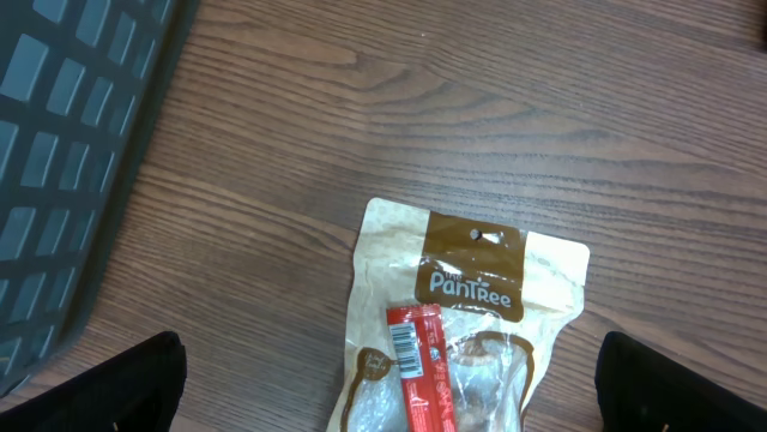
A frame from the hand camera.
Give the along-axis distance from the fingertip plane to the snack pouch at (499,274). Approx. 14.4cm
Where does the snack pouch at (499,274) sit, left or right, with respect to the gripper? Right
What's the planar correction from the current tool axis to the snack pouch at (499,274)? Right: 7.6cm / down: 7.5cm
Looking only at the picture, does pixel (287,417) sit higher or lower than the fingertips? Lower
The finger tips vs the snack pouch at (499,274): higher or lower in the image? Lower
